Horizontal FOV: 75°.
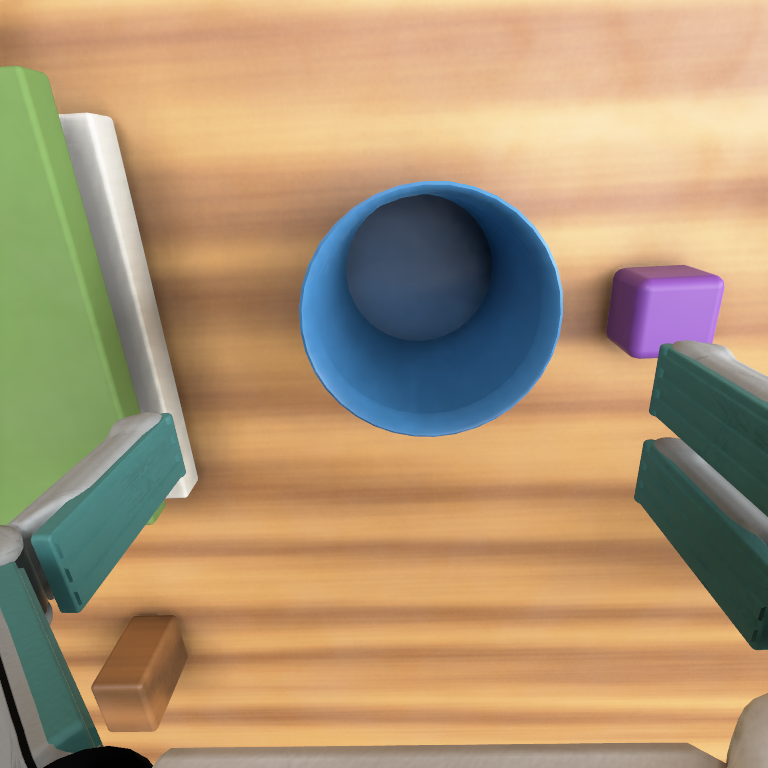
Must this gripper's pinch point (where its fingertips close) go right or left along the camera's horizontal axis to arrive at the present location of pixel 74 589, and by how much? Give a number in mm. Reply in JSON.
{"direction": "left", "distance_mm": 63}

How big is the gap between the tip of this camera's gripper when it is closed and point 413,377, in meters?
0.074

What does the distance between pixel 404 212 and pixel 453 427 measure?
0.103 meters

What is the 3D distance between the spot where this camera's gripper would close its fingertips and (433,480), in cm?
15.3

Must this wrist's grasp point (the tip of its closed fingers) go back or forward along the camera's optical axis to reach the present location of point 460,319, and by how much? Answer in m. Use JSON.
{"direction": "forward", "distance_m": 0.106}

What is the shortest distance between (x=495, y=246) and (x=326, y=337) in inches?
3.38

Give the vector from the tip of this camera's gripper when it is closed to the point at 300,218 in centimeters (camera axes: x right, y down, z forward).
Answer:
(-4.3, -8.7, 9.2)

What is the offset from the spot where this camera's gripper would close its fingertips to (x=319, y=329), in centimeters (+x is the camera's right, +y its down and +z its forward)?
(-2.8, -3.1, 3.5)

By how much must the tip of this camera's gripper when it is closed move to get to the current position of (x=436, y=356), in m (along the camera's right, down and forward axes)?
(0.017, -0.025, 0.090)

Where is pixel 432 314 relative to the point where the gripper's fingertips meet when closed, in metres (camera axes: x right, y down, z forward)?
(0.017, -0.046, 0.105)

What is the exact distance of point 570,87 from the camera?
0.656ft

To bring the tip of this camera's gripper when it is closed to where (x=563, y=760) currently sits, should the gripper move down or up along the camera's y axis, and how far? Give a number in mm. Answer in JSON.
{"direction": "down", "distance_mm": 16}

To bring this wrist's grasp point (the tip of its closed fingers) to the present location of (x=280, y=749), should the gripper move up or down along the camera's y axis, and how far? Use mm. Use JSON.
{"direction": "down", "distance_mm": 17}

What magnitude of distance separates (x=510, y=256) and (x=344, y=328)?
0.227 feet

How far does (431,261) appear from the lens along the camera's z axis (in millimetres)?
225

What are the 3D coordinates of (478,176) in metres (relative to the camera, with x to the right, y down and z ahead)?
(0.041, -0.089, 0.214)

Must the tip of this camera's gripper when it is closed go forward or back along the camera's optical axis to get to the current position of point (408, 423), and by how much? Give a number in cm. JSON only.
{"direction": "forward", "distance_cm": 4.0}

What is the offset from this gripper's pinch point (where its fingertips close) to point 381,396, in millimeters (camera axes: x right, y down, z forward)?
(-7, -8, 50)

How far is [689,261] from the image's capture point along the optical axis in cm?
22.6

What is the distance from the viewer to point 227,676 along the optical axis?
342 mm
